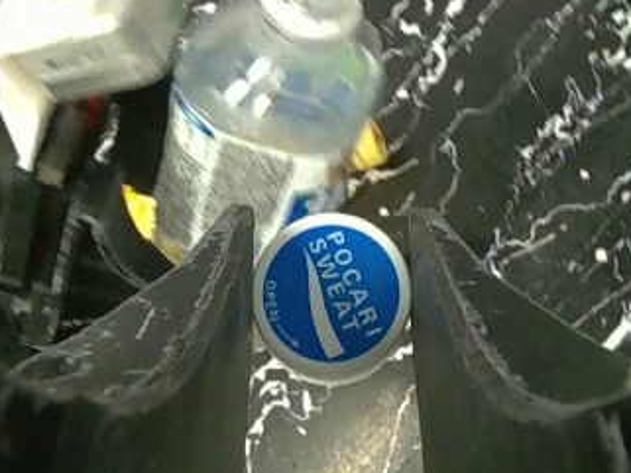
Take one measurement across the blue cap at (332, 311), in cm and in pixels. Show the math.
Physical span ≈ 2.6 cm
Endpoints: (332, 214), (332, 381)
Apparent span = 381 - 214 = 167 px
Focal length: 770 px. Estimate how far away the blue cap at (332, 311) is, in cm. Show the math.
Depth = focal length · physical span / apparent span = 770 · 2.6 / 167 = 12.0 cm
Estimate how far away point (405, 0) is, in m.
0.550
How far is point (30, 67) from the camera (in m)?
0.213
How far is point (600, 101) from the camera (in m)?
0.459
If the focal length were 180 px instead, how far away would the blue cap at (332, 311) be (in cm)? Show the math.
Depth = focal length · physical span / apparent span = 180 · 2.6 / 167 = 2.8 cm
